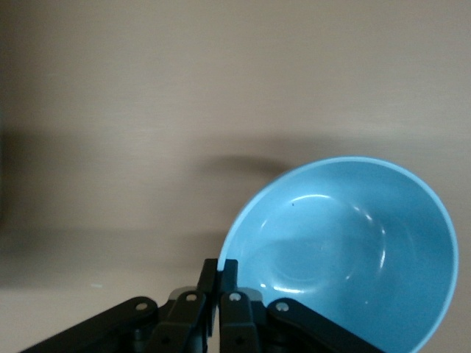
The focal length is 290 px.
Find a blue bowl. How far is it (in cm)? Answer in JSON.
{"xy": [349, 237], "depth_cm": 18.7}
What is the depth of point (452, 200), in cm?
23.6
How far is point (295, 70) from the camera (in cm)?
21.5
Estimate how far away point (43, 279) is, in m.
0.225
